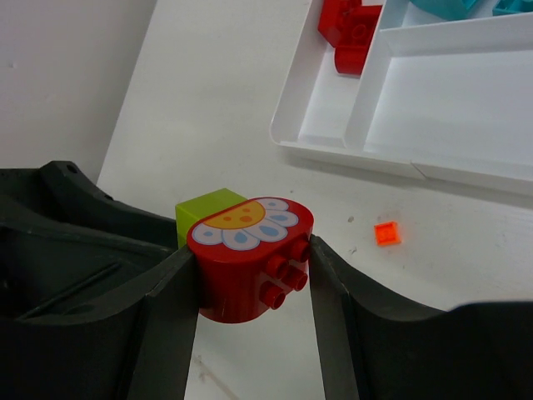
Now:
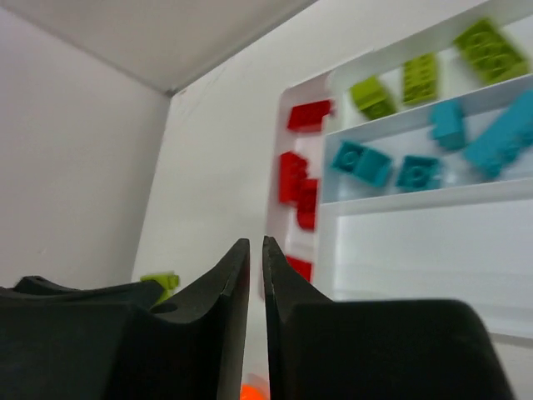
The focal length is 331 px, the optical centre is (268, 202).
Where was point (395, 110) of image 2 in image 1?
out of view
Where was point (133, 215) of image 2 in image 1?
[125, 54]
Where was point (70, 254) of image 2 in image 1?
[47, 80]
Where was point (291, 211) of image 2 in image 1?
[329, 51]
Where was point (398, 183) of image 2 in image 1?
[497, 6]
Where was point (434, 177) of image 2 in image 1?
out of view
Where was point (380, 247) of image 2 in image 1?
[439, 97]
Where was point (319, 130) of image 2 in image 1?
out of view
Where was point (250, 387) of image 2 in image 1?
hidden
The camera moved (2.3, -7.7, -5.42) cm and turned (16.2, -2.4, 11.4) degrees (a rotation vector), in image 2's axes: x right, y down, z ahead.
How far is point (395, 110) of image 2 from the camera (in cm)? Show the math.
In image 1: out of view, so can't triangulate
Depth by eye ≈ 33.3 cm
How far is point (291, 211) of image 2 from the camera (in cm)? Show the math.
In image 1: (329, 51)
Lens distortion: small
With the camera's turn undone = (329, 51) rotated by (-16.2, 2.4, -11.4) degrees = (318, 143)
Parallax in y = 143 − 211 = -68 px
Pixels from centre = 143 − 202 = -59 px
Depth = (focal length × move down − pixels from centre × move ahead) / parallax = (331 × (-7.7) − (-59) × (-5.42)) / (-68) = (-2548.7 − 319.78) / (-68) = -2868.48 / (-68) = 42.2 cm
